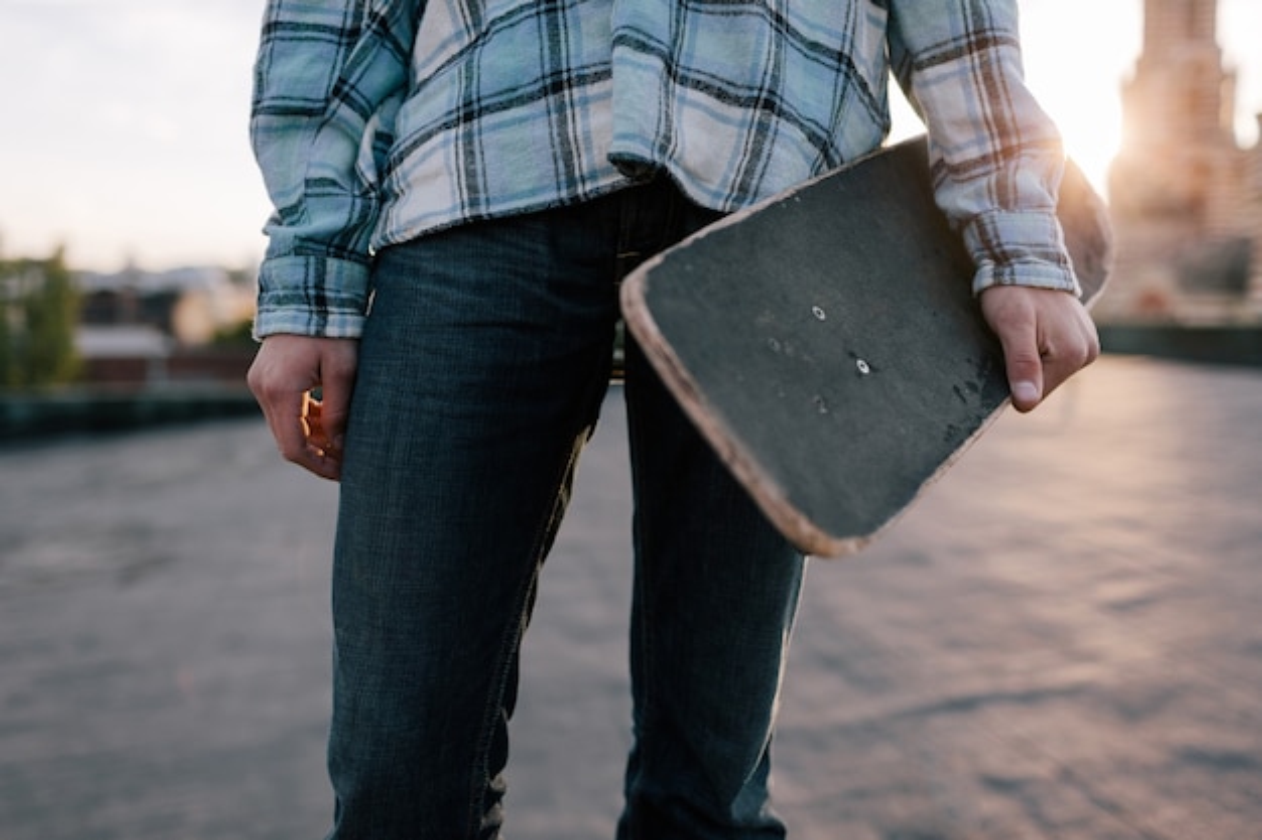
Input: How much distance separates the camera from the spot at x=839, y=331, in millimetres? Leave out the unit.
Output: 1110
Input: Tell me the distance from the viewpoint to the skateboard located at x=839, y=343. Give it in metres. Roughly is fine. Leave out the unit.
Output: 1.10
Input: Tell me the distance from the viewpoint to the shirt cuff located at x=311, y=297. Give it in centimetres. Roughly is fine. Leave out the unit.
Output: 116
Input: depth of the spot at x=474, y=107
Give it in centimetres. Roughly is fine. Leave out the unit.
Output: 113
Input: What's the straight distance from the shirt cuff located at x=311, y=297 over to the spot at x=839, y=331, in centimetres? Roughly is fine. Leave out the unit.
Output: 44
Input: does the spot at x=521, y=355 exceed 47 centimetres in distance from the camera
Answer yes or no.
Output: yes
